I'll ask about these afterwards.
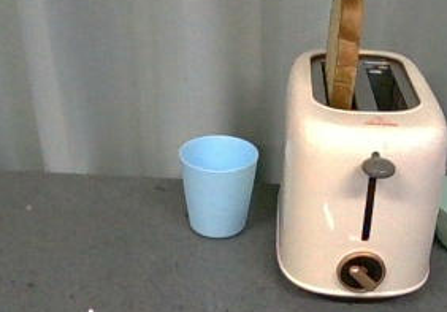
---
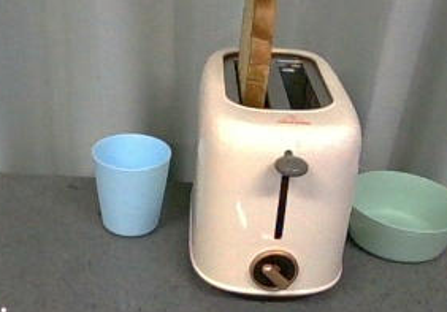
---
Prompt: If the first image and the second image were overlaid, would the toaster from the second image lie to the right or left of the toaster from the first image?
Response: left

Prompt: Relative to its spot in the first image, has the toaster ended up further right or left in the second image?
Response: left

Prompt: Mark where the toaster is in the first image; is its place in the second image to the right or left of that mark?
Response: left

